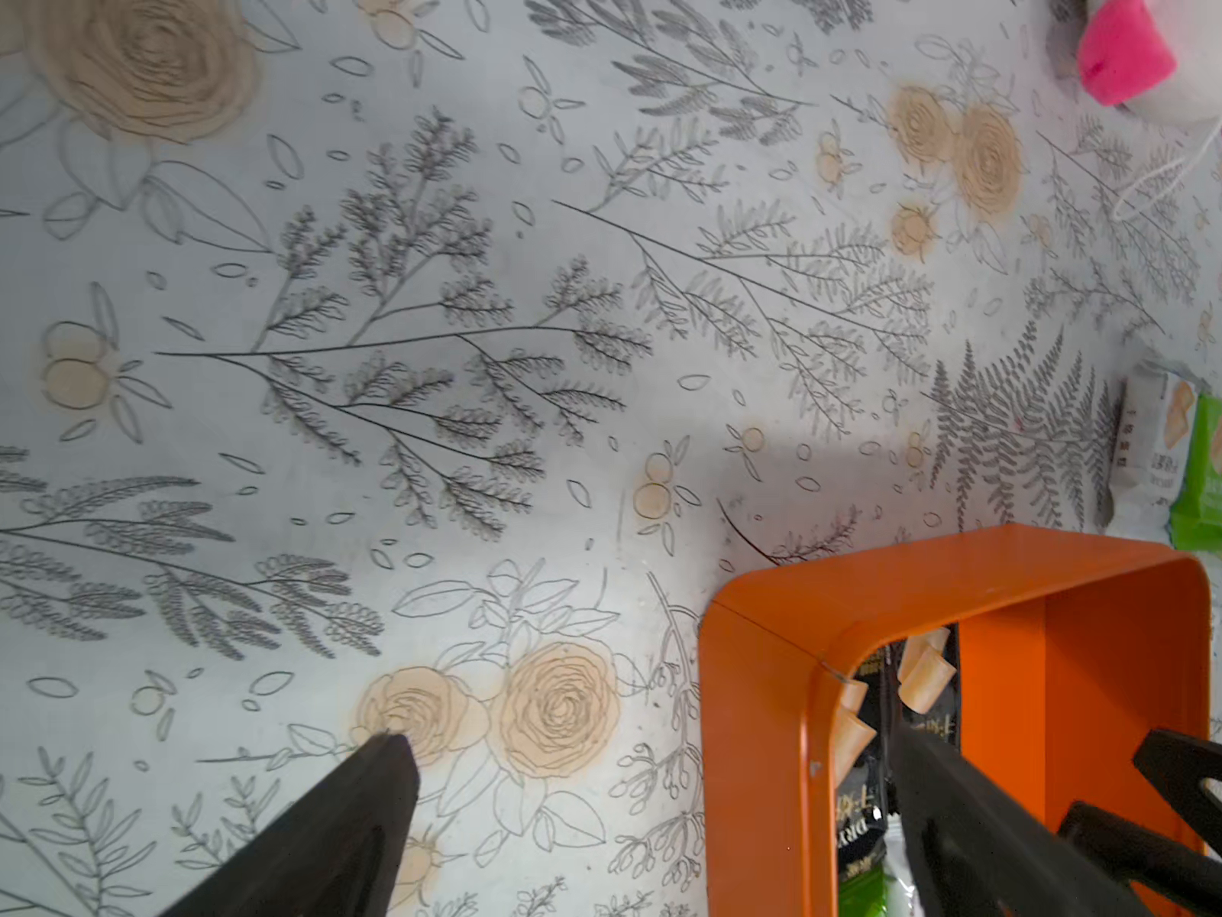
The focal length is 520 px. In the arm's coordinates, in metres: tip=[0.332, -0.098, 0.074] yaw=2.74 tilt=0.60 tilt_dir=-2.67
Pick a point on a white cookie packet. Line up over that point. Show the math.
White cookie packet: at (1160, 399)
Where the gripper would land: (555, 638)
Offset right in the picture ≈ 0.292 m
Offset up in the picture ≈ 0.075 m
Picture right, in the arm's axes = (cos(yaw), sin(yaw)) = (cos(2.74), sin(2.74)) = (-0.920, 0.391)
Picture up, in the arm's axes = (-sin(yaw), cos(yaw)) = (-0.391, -0.920)
Move = offset right × picture right + offset up × picture up = 0.292 × (-0.920, 0.391) + 0.075 × (-0.391, -0.920) = (-0.298, 0.045) m
Goal = tip + move = (0.332, -0.098) + (-0.298, 0.045) = (0.034, -0.053) m
Length of the move = √((-0.298)² + 0.045²) = 0.301 m
Lined up before moving (within 0.02 m)? 0.301 ≥ 0.02, so no
